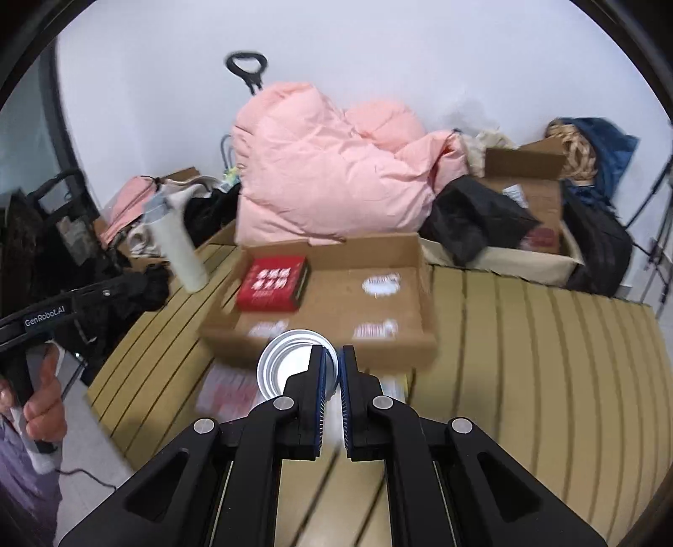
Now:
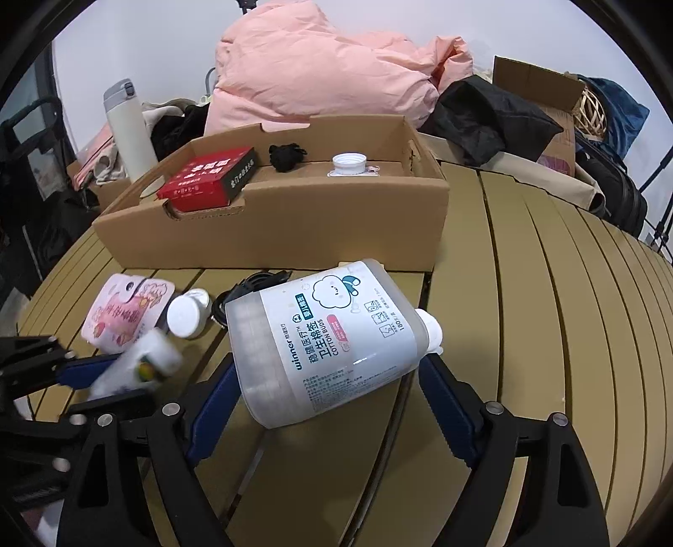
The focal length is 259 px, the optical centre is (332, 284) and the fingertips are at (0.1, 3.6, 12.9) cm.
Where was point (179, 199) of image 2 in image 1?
[255, 306]
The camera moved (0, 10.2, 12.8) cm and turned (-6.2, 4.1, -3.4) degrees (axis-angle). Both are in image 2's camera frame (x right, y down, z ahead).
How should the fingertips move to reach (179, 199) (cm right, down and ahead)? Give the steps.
In image 1: (255, 306)
Lens distortion: too large to triangulate
Depth ≈ 25.0 cm
Right of the camera ≈ -17.6 cm
Down from the camera ≈ -9.8 cm
Offset = (right, down, depth) − fingertips = (-17.6, -9.8, 25.0) − (0.1, 3.6, 12.9) = (-17.7, -13.4, 12.1) cm
Between the fingers? no
